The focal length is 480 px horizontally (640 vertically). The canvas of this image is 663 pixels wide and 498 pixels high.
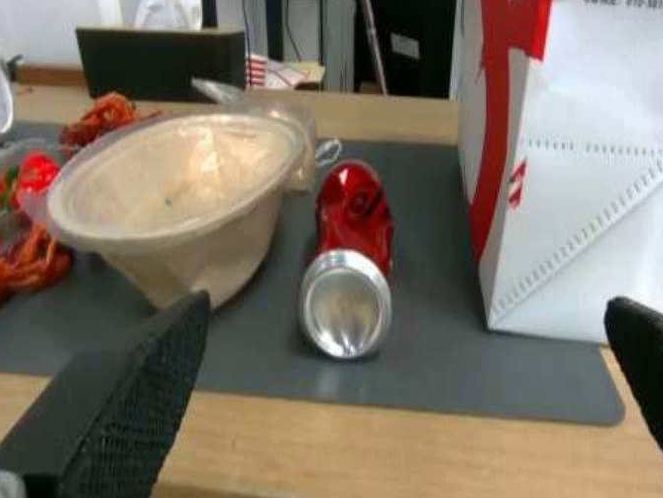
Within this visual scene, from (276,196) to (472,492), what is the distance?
0.660 feet

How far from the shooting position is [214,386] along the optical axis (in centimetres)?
27.6

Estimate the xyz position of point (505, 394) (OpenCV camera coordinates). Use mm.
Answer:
(98, 61, 261)

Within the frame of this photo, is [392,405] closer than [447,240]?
Yes

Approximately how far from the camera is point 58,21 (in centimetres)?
84.2

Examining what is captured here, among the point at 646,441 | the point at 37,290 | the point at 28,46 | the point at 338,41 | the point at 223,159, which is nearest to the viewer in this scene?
the point at 646,441

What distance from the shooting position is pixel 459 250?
39.2cm

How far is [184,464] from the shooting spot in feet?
0.762

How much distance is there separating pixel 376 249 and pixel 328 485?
5.10 inches

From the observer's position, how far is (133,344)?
0.098m

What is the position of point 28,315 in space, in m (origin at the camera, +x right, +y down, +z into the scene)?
(-0.205, 0.035, 0.337)

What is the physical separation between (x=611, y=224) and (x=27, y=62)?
0.947m

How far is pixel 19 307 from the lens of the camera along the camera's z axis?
1.135ft

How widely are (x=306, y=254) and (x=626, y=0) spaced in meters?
0.249

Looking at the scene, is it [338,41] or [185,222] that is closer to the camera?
[185,222]

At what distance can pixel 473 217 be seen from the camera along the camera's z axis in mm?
357

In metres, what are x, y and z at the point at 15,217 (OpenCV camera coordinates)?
(-0.243, -0.017, 0.386)

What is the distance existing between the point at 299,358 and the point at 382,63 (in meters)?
2.634

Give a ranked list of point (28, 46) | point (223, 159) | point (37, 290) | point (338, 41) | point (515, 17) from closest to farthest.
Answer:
point (515, 17) → point (37, 290) → point (223, 159) → point (28, 46) → point (338, 41)

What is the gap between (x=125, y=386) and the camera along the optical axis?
0.088 meters

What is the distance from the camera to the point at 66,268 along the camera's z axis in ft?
1.245

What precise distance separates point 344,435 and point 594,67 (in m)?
0.197

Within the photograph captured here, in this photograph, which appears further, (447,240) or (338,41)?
(338,41)
